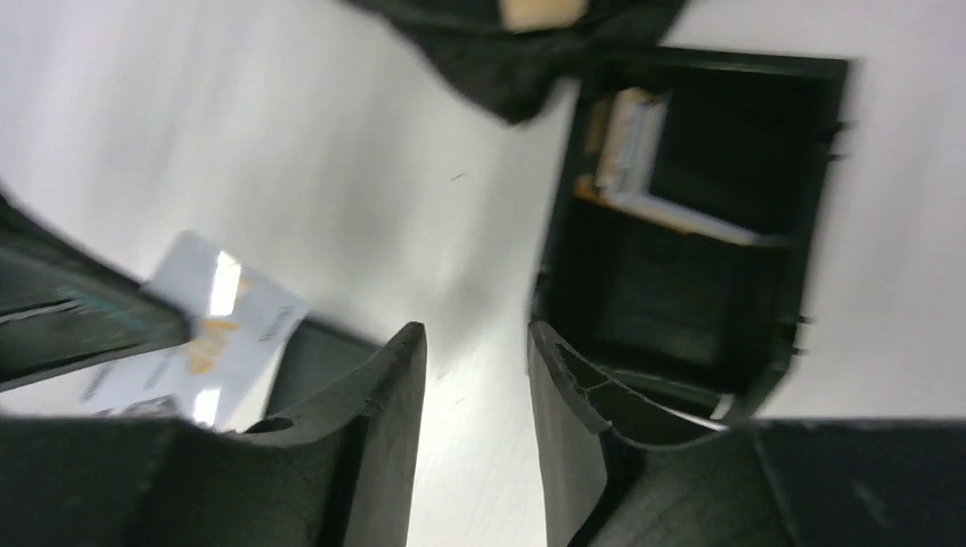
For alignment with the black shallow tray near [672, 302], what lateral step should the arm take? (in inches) 4.6 inches to the right
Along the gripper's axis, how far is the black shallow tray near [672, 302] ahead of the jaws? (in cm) 9.2 centimetres
